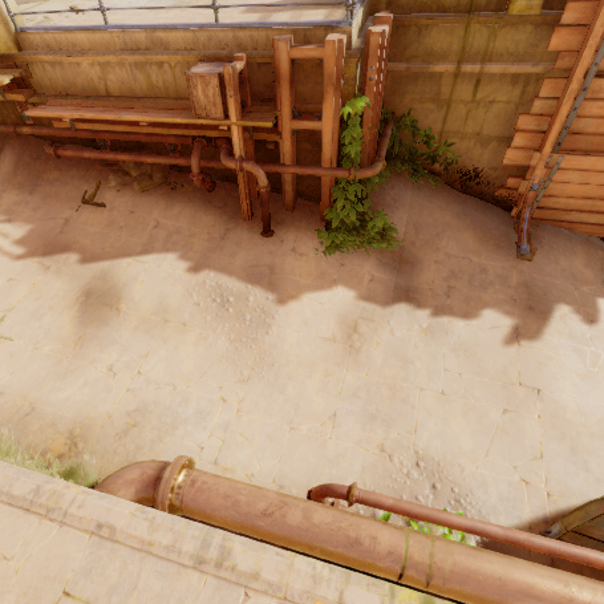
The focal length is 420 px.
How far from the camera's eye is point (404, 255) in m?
8.34

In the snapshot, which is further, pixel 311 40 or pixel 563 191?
pixel 563 191

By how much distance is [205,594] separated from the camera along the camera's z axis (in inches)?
121

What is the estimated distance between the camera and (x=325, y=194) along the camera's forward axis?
317 inches

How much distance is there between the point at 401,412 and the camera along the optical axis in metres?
6.24

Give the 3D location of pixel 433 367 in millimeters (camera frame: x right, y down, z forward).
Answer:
(2021, 1060, 6826)

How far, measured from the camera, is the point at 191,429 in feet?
18.8

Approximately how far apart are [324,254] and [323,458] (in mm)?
3813

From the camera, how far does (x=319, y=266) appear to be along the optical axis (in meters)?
7.90

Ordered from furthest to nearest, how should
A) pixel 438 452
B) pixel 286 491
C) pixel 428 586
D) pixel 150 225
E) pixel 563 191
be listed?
pixel 563 191
pixel 150 225
pixel 438 452
pixel 286 491
pixel 428 586

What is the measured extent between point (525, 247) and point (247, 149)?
5.49 metres

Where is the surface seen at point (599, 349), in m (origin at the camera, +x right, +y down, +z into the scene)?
(4.68, 0.82, 7.26)

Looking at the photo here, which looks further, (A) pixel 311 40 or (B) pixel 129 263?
(B) pixel 129 263

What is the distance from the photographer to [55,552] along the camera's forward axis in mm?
3248

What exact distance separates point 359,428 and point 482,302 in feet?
11.2

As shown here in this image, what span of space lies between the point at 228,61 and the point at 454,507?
23.8 feet

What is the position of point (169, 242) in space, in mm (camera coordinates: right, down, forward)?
(-2549, -1098, 8011)

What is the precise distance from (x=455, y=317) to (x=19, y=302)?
747 centimetres

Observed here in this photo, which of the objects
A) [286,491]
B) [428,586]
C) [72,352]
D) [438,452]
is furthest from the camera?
[72,352]

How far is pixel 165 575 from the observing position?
3.15 metres

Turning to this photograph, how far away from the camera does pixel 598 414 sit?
6.42 metres

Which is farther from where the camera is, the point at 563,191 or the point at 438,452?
the point at 563,191

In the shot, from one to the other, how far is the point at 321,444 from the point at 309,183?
16.0ft
